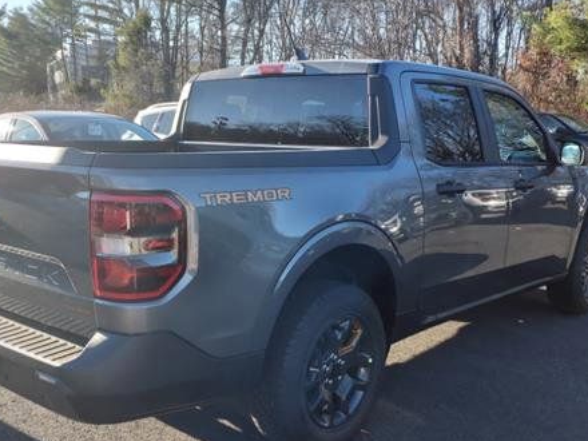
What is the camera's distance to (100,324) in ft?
7.66

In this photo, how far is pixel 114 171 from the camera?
2256 millimetres

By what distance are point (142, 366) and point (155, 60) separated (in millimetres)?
35464

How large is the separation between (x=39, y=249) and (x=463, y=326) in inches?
141

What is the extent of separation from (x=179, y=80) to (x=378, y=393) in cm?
3550

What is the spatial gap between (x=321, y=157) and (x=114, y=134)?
7733 millimetres

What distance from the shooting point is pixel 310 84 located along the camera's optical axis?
3.71m

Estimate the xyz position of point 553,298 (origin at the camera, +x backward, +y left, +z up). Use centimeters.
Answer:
(-540, -217, -66)

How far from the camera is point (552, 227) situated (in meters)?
4.73

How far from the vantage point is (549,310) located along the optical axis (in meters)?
5.57

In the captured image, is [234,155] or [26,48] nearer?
[234,155]

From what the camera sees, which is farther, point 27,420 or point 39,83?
point 39,83

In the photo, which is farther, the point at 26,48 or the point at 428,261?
the point at 26,48

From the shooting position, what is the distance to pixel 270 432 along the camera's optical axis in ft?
9.41

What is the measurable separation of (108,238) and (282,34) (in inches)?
1181

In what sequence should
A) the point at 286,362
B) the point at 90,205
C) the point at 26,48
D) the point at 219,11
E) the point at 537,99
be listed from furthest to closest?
the point at 26,48 → the point at 219,11 → the point at 537,99 → the point at 286,362 → the point at 90,205

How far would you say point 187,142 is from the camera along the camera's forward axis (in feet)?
14.3

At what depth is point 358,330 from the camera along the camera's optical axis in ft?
10.5

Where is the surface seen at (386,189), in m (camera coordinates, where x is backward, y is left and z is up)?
(-3.21, -0.46, 0.15)

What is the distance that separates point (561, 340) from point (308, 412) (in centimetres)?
274

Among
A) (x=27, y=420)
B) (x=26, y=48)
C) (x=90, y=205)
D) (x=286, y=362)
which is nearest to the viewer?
(x=90, y=205)

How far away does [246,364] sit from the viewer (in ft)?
8.53

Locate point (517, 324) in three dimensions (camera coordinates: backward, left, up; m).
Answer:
(-5.21, -1.81, -0.84)
